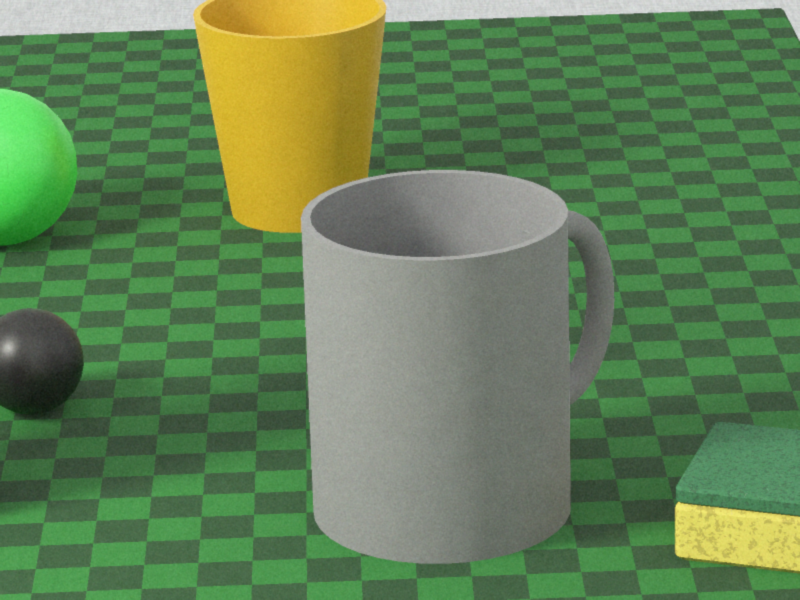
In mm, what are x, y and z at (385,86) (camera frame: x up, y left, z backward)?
(105, 7, -1573)

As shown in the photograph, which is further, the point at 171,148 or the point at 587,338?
the point at 171,148

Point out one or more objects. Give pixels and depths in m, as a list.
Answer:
- mug [446, 361]: 1.049 m
- cup [290, 99]: 1.351 m

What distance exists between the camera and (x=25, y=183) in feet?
4.40

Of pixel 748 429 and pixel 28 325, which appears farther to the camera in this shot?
pixel 28 325

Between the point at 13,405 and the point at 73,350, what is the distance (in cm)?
3.0

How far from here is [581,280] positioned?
1319 mm

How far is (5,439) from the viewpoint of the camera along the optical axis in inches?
46.57

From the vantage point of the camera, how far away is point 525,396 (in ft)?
3.49

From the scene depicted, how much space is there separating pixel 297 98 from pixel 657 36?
341 millimetres

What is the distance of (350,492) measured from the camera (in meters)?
1.08

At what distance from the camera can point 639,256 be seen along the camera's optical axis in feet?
4.41

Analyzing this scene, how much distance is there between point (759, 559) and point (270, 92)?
0.38 metres

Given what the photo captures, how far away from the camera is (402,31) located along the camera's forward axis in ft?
5.45

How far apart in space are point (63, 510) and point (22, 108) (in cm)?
27.8

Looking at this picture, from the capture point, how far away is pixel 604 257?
1.13 metres

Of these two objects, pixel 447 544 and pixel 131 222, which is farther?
pixel 131 222

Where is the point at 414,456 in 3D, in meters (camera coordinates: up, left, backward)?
(-0.052, -0.005, -1.062)
